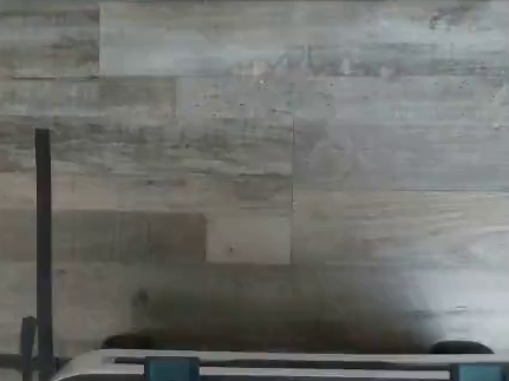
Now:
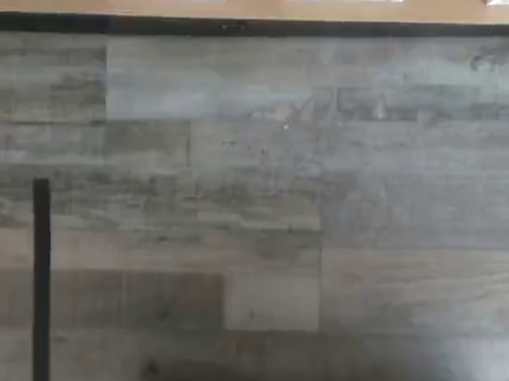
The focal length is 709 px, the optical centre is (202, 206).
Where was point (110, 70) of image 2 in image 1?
[103, 30]
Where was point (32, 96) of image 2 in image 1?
[33, 54]
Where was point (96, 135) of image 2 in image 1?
[90, 89]
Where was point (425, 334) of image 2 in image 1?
[384, 266]
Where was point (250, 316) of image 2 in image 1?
[229, 251]
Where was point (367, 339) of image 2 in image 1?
[333, 271]
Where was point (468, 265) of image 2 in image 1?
[423, 206]
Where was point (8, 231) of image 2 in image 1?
[14, 176]
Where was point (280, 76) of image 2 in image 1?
[257, 35]
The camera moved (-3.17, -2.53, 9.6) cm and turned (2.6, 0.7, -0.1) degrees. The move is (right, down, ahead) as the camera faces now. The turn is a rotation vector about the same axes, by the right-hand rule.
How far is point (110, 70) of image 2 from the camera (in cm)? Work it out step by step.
Match in image 1: (103, 30)
Lens distortion: small
Without the rotation = (103, 30) rotated by (-2.6, -0.7, 0.1) degrees = (95, 63)
Parallax in x = 95 - 110 = -15 px
Pixels from centre = 95 - 202 = -107 px
Depth = (focal length * move right - pixels from centre * move ahead) / parallax = (709 * (-3.17) - (-107) * 9.6) / (-15) = (-2247.53 - (-1027.2)) / (-15) = -1220.33 / (-15) = 81.4 cm
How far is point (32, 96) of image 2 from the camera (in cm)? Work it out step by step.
Match in image 1: (33, 54)
Lens distortion: small
Without the rotation = (33, 54) rotated by (-2.6, -0.7, 0.1) degrees = (26, 87)
Parallax in y = 87 - 96 = -9 px, too small to triangulate
Depth ≈ 82.0 cm
